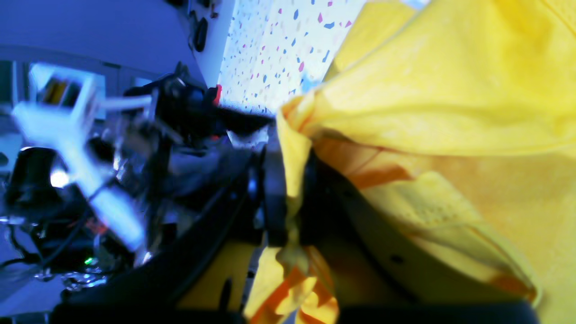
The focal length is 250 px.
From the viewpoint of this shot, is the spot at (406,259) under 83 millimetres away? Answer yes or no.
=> Yes
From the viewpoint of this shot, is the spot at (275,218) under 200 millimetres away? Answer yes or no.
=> Yes
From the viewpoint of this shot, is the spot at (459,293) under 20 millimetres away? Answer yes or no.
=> No
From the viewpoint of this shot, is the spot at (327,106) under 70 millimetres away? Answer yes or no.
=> No
